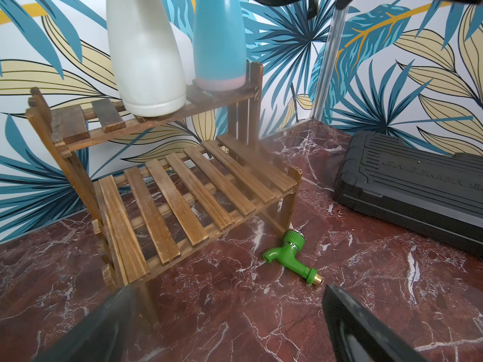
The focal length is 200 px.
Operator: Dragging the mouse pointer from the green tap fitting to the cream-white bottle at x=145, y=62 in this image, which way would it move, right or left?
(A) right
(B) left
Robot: (B)
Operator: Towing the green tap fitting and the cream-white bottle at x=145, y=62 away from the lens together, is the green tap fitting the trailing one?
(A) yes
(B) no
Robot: (B)
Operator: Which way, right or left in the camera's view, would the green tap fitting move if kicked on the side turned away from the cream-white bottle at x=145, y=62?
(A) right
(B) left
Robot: (B)
